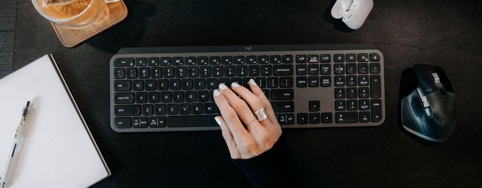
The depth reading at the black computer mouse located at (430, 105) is 48cm.
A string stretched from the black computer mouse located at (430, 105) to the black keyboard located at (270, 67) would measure 25cm.
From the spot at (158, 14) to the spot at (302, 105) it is 29cm.
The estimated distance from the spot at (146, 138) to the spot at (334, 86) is 32cm.
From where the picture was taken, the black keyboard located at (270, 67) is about 50cm away.
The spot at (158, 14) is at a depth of 53cm.
